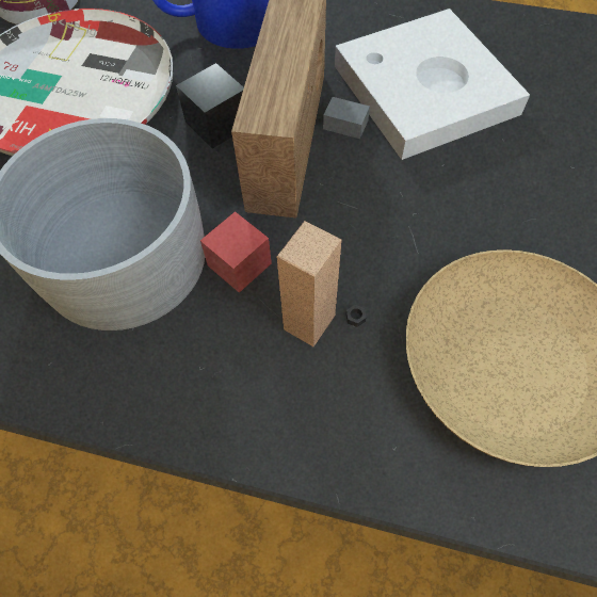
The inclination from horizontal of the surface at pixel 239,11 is 90°.
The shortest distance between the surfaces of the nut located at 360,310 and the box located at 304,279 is 0.008 m.
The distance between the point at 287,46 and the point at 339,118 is 0.082 m.
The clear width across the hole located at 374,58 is 0.015 m.
